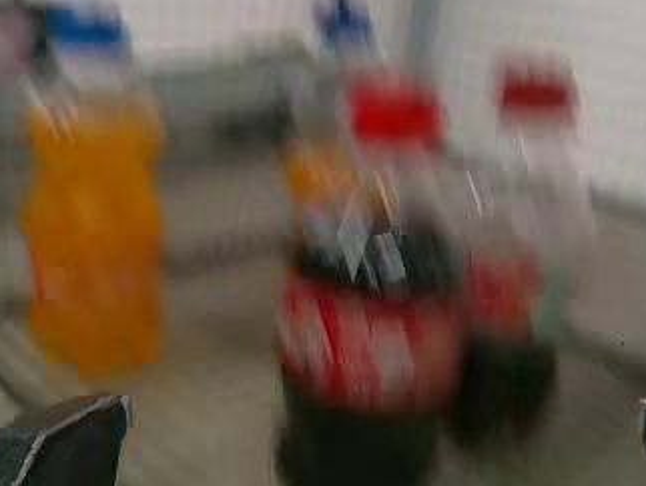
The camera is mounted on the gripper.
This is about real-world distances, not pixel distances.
how far the spot at pixel <113, 213> from the spot at pixel <368, 264>
A rough figure will do. Answer in a sentence. Answer: The spot at pixel <113, 213> and the spot at pixel <368, 264> are 13 cm apart.
What's the camera's distance to the spot at pixel <368, 264>? A rough figure will do. Answer in a sentence. Answer: From the lens, the spot at pixel <368, 264> is about 25 cm away.
Estimate the distance from the camera to the spot at pixel <53, 95>. A rough figure will do. Answer in a sentence. Answer: The distance from the camera to the spot at pixel <53, 95> is 31 cm.
Find the distance between the spot at pixel <267, 55> and the camera. A rough figure will do. Answer in a sentence. Answer: The range from the camera to the spot at pixel <267, 55> is 72 cm.
Which is at less depth: the spot at pixel <113, 213> or the spot at pixel <69, 458>? Answer in a sentence. Answer: Of the spot at pixel <69, 458> and the spot at pixel <113, 213>, the one nearer the lens is the spot at pixel <69, 458>.
what is distance of the spot at pixel <111, 169> to the camera
A rough figure will do. Answer in a sentence. Answer: The estimated depth of the spot at pixel <111, 169> from the camera is 32 cm.
Along the viewing direction, how far away is the spot at pixel <37, 105>? A rough figure will do. Answer in a sentence. Answer: The spot at pixel <37, 105> lies at roughly 31 cm from the camera.
